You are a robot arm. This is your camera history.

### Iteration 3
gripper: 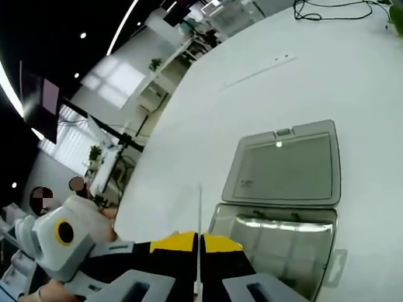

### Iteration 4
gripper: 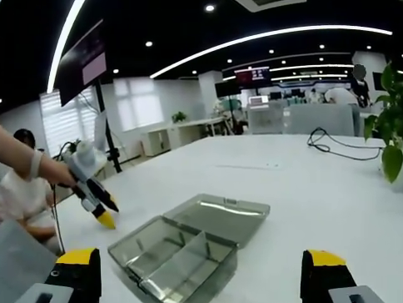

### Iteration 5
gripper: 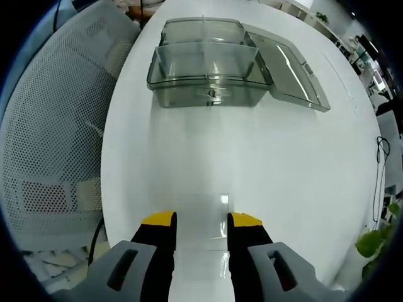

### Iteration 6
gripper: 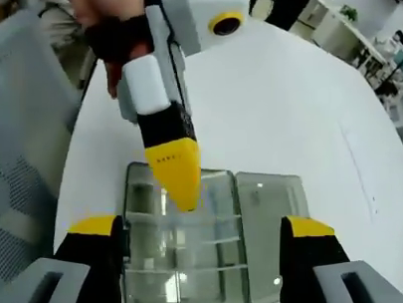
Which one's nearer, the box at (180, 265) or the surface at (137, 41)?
The surface at (137, 41).
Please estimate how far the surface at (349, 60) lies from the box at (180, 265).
About 4385 millimetres.
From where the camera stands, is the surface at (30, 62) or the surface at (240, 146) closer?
The surface at (30, 62).
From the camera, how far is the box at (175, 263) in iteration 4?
About 183 millimetres.
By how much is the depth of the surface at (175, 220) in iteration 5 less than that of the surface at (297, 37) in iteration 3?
268 millimetres.
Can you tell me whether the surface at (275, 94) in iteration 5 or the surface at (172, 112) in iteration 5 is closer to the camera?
The surface at (275, 94) in iteration 5.
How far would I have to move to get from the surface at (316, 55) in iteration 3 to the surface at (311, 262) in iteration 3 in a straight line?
About 415 millimetres.
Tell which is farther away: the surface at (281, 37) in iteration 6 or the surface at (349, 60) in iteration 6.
The surface at (349, 60) in iteration 6.
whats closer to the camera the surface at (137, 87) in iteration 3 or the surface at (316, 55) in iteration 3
The surface at (316, 55) in iteration 3.
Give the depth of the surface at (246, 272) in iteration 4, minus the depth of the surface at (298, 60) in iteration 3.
-122 millimetres.
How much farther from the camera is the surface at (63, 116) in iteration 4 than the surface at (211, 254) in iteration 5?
3489 millimetres.
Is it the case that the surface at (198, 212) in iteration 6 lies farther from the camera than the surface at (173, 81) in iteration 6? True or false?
True.
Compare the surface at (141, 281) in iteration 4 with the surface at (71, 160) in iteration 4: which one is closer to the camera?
The surface at (141, 281) in iteration 4.
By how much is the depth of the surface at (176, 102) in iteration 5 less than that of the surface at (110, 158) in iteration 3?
747 millimetres.
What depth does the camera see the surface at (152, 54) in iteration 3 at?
About 4814 millimetres.
